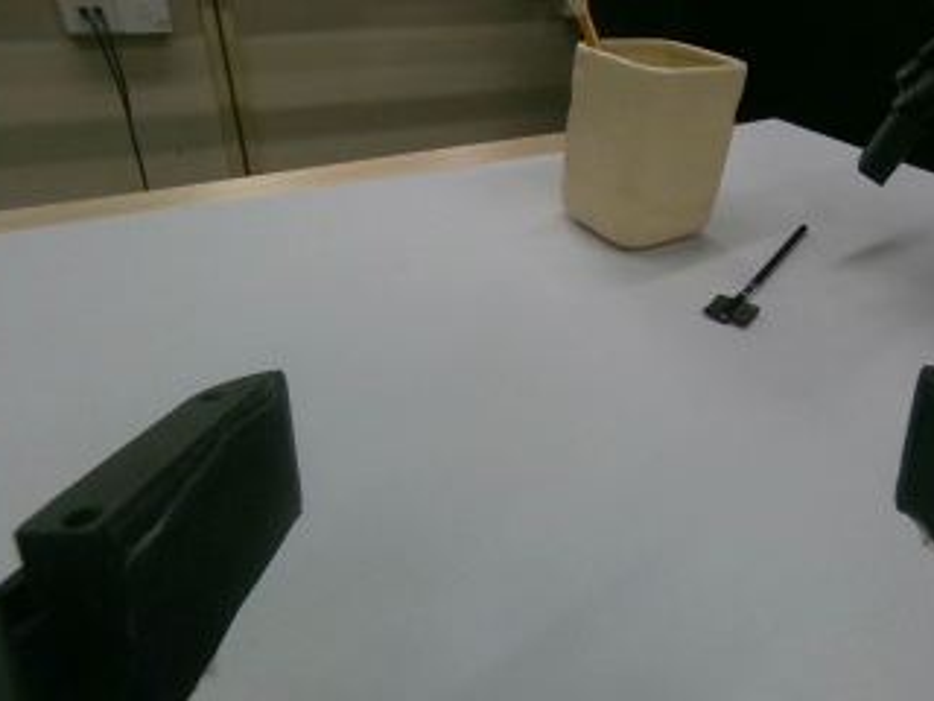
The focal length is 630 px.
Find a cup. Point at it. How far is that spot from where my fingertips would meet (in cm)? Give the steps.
Where the fingertips would meet: at (592, 387), depth ≈ 11.2 cm
Cup: at (655, 86), depth ≈ 33.8 cm
Forward = object depth − fingertip depth = 33.8 − 11.2 = 22.6 cm
Right of the fingertips ≈ 5.5 cm
Down from the fingertips ≈ -14.8 cm
Straight-line distance = √(forward² + right² + down²) = √(22.6² + 5.5² + (-14.8)²) = 27.6 cm
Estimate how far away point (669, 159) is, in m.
0.363
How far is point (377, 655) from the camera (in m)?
0.177
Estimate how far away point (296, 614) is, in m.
0.185
